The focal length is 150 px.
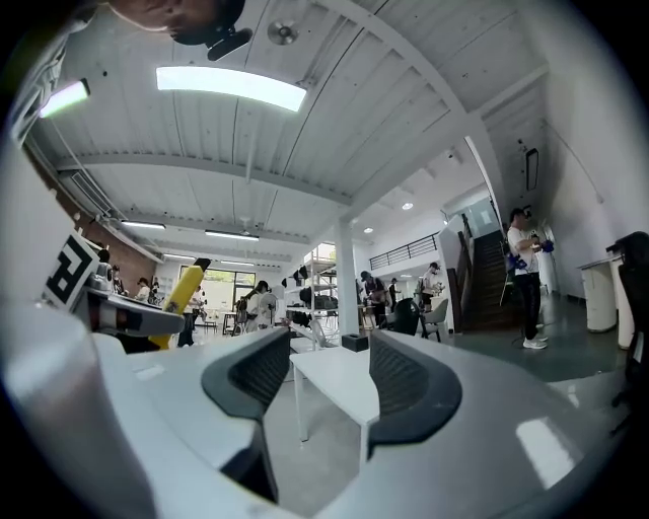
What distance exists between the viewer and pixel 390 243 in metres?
7.388

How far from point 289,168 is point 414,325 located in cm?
236.7

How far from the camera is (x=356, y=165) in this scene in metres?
1.867

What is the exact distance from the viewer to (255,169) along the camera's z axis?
178.9cm

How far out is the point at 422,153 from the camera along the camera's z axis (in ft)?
4.462

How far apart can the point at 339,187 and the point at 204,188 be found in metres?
2.228

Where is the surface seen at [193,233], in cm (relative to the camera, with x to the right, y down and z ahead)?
(-371.8, -56.8, 333.7)

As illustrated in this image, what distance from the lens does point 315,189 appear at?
2.196 metres

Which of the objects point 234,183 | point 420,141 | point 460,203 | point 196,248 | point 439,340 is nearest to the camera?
point 420,141

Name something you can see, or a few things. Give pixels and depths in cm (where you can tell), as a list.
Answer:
- table [349,380]: 59.4 cm
- knife [184,291]

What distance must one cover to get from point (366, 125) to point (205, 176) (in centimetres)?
208.1

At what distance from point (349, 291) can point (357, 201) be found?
1443 millimetres

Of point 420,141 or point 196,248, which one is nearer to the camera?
point 420,141

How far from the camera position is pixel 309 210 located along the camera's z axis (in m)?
2.865

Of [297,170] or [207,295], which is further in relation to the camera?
[207,295]

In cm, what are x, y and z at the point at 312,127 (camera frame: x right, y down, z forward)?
(-17.1, -134.2, 132.7)

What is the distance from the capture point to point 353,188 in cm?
229.9

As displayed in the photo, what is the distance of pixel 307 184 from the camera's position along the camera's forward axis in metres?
2.143
